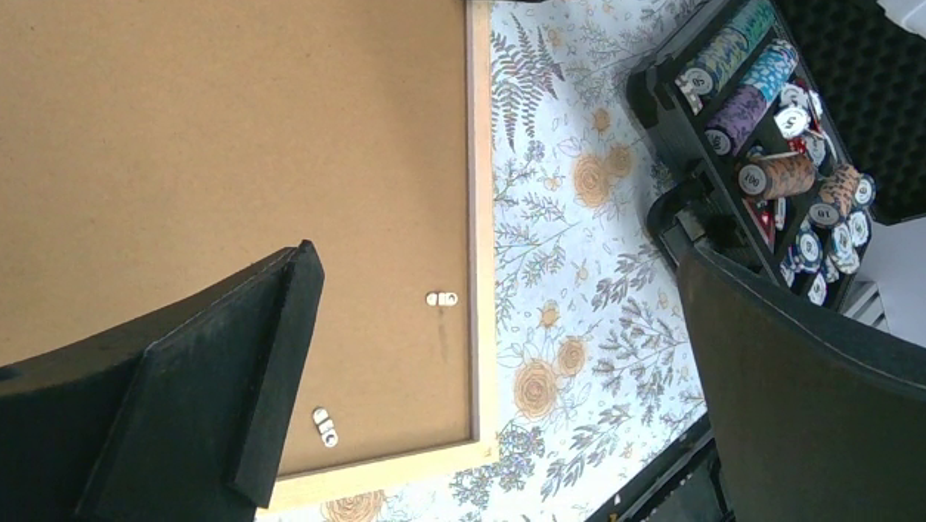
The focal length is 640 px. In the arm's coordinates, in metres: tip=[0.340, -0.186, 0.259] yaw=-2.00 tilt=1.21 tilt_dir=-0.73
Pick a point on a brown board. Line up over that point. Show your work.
Brown board: pixel (175, 99)
Going straight down, the gripper lands at: (219, 292)
Error right in the picture ≈ -0.034 m
Error up in the picture ≈ 0.100 m
Picture right, in the arm's axes = (cos(yaw), sin(yaw)) = (cos(-2.00), sin(-2.00)) = (-0.416, -0.909)
Picture up, in the arm's axes = (-sin(yaw), cos(yaw)) = (0.909, -0.416)
Move = error right × picture right + error up × picture up = -0.034 × (-0.416, -0.909) + 0.100 × (0.909, -0.416) = (0.105, -0.011) m
New position = tip + move = (0.340, -0.186) + (0.105, -0.011) = (0.445, -0.197) m
Distance to move = √(0.105² + (-0.011)²) = 0.106 m
Lined up before the move (within 0.02 m)? 0.106 ≥ 0.02, so no
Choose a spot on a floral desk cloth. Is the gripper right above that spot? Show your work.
Floral desk cloth: pixel (601, 397)
Going straight down, the gripper lands at: (219, 292)
Error right in the picture ≈ 0.293 m
Error up in the picture ≈ -0.071 m
Picture right, in the arm's axes = (cos(yaw), sin(yaw)) = (cos(-2.00), sin(-2.00)) = (-0.416, -0.909)
Picture up, in the arm's axes = (-sin(yaw), cos(yaw)) = (0.909, -0.416)
Move = error right × picture right + error up × picture up = 0.293 × (-0.416, -0.909) + (-0.071) × (0.909, -0.416) = (-0.186, -0.237) m
New position = tip + move = (0.340, -0.186) + (-0.186, -0.237) = (0.154, -0.423) m
Distance to move = √((-0.186)² + (-0.237)²) = 0.301 m
Lined up (within 0.02 m)? 0.301 ≥ 0.02, so no
